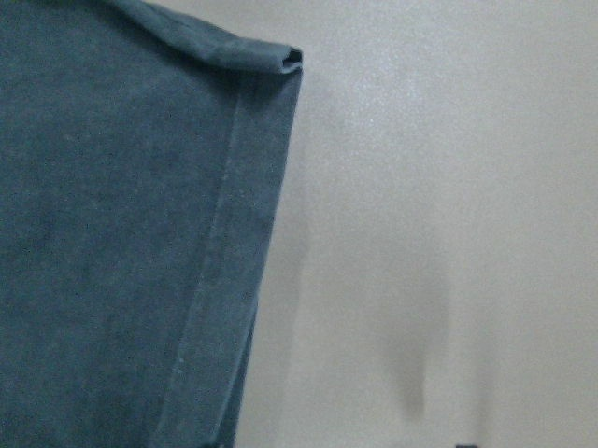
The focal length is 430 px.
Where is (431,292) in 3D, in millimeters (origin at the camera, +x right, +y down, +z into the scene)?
(52, 28, 171)

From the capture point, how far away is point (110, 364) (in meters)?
0.141

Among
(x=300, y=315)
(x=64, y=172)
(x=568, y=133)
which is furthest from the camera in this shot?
(x=568, y=133)

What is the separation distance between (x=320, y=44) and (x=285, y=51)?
3.0 centimetres

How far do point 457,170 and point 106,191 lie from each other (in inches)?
5.23

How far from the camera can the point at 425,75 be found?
0.177 m

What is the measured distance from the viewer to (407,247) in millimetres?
171

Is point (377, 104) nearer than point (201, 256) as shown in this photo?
No

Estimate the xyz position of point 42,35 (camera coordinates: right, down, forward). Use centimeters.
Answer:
(-9.0, -6.6, 15.1)

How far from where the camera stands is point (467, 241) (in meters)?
0.174

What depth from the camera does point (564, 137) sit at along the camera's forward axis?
0.184 meters

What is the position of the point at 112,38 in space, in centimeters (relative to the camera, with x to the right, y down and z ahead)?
(-6.7, -6.6, 15.4)

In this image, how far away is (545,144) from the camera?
182mm

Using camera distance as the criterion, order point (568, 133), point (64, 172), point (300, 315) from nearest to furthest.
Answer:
point (64, 172) → point (300, 315) → point (568, 133)

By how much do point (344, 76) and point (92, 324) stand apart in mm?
129

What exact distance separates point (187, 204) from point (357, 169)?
0.066 meters

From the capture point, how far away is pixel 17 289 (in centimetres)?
13.8

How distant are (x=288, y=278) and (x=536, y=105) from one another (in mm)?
128

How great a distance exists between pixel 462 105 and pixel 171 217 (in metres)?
0.124

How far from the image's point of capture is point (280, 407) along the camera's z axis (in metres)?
0.158

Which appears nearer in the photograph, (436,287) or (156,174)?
(156,174)

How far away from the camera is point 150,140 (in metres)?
0.148
